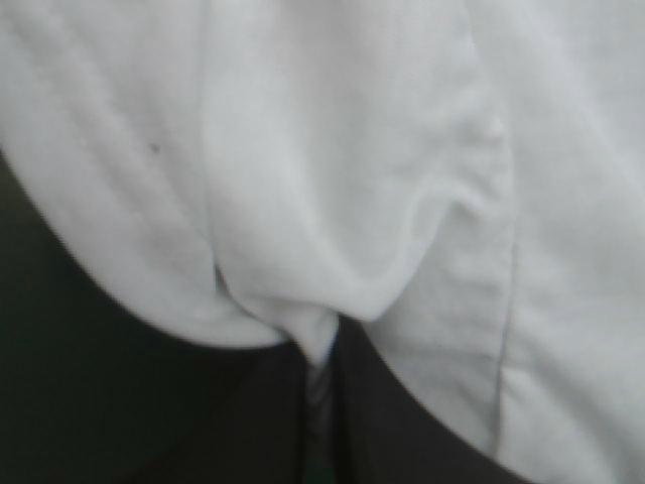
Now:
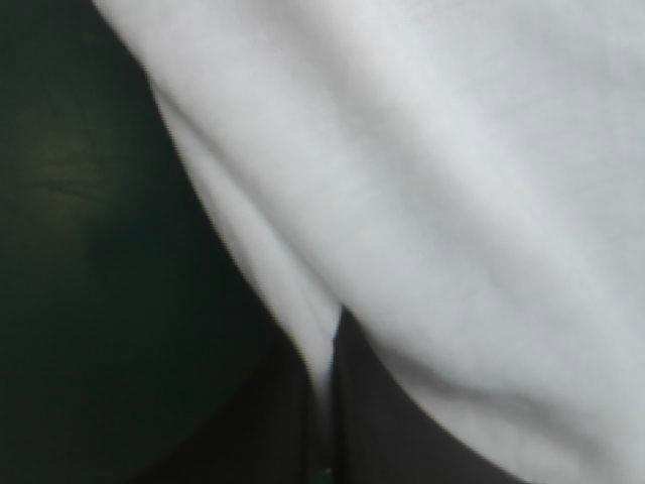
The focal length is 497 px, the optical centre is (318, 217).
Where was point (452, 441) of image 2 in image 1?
on the gripper
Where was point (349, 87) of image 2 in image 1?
out of view
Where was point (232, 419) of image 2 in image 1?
on the gripper
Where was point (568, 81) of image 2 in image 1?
out of view
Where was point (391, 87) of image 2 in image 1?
out of view
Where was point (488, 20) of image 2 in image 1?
out of view
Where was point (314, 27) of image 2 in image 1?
out of view
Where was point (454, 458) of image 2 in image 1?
on the gripper
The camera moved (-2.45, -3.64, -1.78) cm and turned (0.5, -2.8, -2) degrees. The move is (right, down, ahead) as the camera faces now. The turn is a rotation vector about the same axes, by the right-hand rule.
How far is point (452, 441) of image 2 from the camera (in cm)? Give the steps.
Same point in image 1: it moves with the camera, so can't triangulate
Depth ≈ 6.8 cm
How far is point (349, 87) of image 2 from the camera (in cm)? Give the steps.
Same point in image 1: out of view, so can't triangulate
Depth ≈ 9.5 cm
